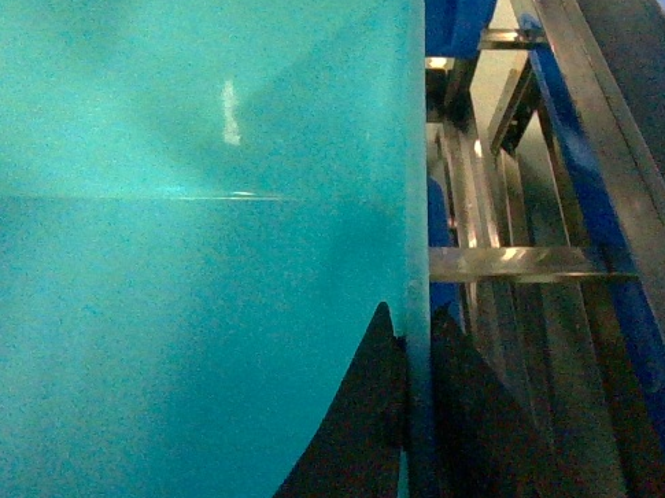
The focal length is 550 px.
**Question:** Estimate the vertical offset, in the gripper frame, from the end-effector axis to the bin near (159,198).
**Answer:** 48 millimetres down

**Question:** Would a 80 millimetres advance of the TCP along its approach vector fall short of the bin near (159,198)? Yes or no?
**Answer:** yes

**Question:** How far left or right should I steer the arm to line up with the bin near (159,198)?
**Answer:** 96 millimetres to the left

